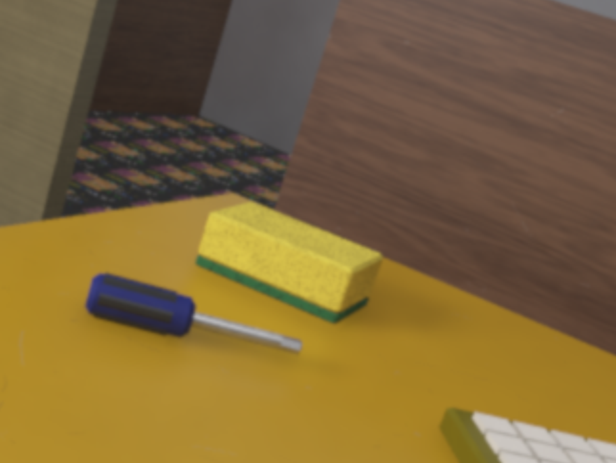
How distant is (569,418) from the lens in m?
0.619

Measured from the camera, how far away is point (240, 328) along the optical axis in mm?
552

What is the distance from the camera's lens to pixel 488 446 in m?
0.505

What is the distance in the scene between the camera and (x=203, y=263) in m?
0.668

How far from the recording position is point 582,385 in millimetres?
681

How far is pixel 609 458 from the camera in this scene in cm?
53.1

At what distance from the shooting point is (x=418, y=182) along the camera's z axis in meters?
0.925

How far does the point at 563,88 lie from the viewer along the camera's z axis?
2.861 ft
